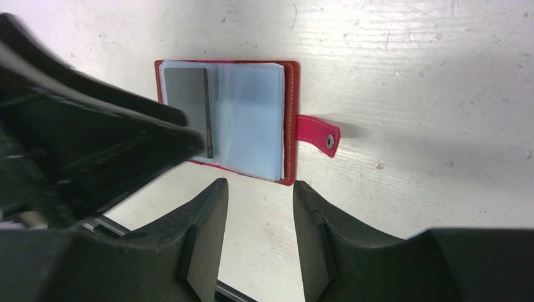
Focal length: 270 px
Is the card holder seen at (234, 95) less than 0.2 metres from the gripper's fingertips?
yep
